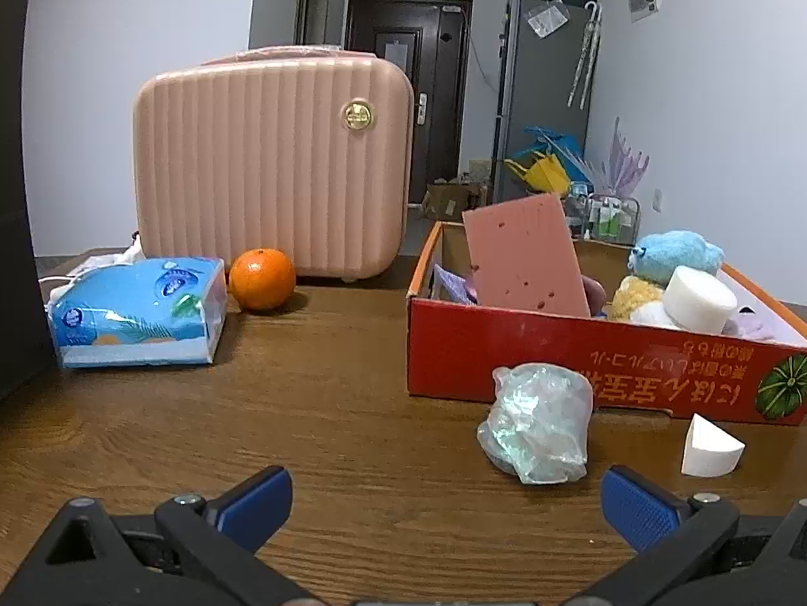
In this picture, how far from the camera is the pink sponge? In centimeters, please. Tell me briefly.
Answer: Roughly 32 centimetres from the viewpoint.
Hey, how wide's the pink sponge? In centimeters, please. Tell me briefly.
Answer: I'd put it at 7 centimetres.
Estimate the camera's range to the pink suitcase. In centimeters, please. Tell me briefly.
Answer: Somewhere near 43 centimetres.
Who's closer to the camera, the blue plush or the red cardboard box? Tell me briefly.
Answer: The red cardboard box, it seems.
